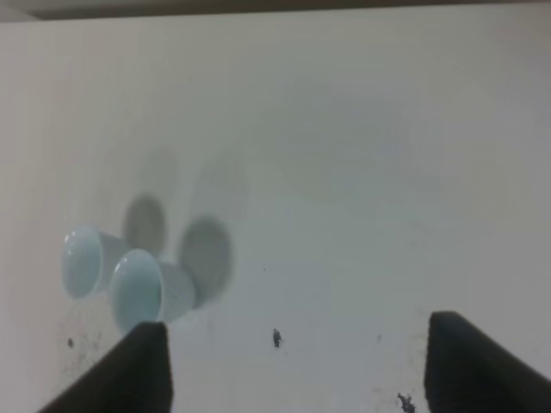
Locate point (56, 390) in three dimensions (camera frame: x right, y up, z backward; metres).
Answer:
(-0.189, -0.157, -0.453)

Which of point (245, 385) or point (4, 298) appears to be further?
point (4, 298)

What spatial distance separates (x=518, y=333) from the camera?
0.728ft

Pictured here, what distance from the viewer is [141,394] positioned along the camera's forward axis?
10.3cm

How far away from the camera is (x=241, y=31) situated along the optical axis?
13.63 inches

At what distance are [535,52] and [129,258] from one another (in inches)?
9.69

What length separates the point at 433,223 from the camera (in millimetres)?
250

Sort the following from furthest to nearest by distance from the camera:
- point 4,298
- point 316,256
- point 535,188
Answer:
1. point 4,298
2. point 316,256
3. point 535,188

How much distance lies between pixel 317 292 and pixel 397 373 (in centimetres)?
6.0

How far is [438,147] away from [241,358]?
17.0cm

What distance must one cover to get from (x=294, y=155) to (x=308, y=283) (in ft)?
0.247

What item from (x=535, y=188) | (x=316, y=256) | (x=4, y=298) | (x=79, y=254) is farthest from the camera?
(x=4, y=298)

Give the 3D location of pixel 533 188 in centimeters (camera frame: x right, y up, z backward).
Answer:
(10.8, 0.8, -22.3)

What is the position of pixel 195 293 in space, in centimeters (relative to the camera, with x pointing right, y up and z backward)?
(-5.5, -5.7, -34.9)

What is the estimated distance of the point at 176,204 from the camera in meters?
0.373

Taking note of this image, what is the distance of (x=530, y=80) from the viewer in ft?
0.746

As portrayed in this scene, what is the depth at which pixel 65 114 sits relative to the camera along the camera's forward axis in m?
0.488

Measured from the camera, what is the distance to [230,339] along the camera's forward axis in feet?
1.076

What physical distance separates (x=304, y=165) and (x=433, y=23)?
100mm

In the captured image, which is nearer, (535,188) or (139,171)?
(535,188)

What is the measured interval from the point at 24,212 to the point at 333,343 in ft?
1.231

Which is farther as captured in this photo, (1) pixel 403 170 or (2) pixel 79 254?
(2) pixel 79 254

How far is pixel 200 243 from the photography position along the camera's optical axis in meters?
0.354
